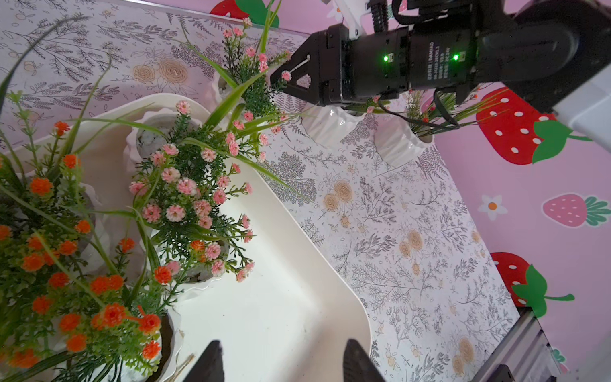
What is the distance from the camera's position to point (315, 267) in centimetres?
33.9

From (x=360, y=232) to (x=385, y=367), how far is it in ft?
0.620

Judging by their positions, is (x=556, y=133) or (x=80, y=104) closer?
(x=80, y=104)

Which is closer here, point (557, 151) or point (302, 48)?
point (302, 48)

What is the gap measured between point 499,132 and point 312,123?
48.2 centimetres

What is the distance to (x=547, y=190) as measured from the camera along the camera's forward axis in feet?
2.029

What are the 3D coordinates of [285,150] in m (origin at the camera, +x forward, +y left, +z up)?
(0.444, 0.035, 0.061)

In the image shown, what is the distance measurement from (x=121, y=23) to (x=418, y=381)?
661 millimetres

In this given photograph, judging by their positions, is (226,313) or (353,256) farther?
(353,256)

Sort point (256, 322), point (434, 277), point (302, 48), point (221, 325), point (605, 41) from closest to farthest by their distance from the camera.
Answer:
point (605, 41), point (302, 48), point (221, 325), point (256, 322), point (434, 277)

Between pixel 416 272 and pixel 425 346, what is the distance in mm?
110

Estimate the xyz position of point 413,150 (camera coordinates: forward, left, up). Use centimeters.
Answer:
(53.8, -20.6, 7.2)

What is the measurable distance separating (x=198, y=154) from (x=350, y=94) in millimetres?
146

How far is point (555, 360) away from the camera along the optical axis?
0.647 meters

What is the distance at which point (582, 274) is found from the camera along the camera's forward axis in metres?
0.597

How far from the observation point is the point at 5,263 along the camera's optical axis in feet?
0.441

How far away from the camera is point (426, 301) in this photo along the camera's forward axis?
1.604ft

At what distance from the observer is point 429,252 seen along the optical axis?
1.775ft

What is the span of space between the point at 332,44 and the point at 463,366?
1.745 ft

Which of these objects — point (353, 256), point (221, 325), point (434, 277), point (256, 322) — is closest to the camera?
point (221, 325)

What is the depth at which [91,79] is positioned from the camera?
323mm

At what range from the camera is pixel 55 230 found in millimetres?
148

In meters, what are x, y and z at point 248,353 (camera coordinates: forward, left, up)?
(0.303, 0.067, -0.175)
